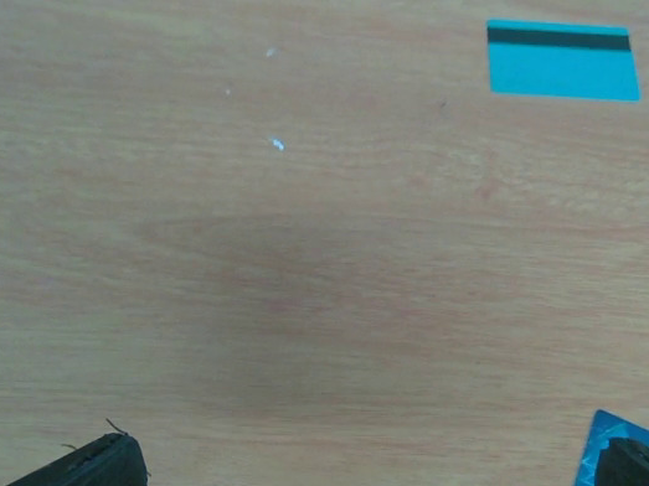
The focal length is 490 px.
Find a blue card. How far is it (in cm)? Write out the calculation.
Location: (537, 58)
Endpoints: (489, 56), (634, 65)
Apparent size = sqrt((634 - 489)^2 + (65 - 56)^2) = 145 px
True size ≈ 8.6 cm
Depth = focal length * true size / apparent size = 490 * 8.6 / 145 = 29.1 cm
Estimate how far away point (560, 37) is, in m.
0.287
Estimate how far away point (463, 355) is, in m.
0.224
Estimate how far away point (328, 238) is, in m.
0.240
